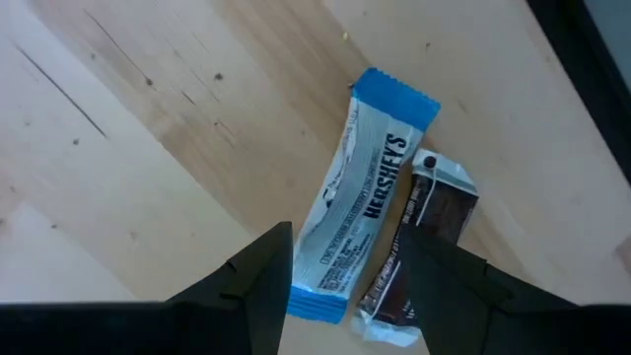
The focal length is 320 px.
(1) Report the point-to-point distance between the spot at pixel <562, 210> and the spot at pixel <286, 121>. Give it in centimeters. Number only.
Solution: 13.1
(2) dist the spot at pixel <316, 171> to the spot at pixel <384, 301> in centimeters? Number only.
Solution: 5.8
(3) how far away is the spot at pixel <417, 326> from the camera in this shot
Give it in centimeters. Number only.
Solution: 13.2
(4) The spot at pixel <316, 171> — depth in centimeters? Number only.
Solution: 12.2
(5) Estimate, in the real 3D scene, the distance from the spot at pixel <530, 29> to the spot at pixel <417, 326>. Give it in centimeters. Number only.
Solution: 13.0
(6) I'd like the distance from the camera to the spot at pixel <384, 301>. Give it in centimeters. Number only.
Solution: 12.7
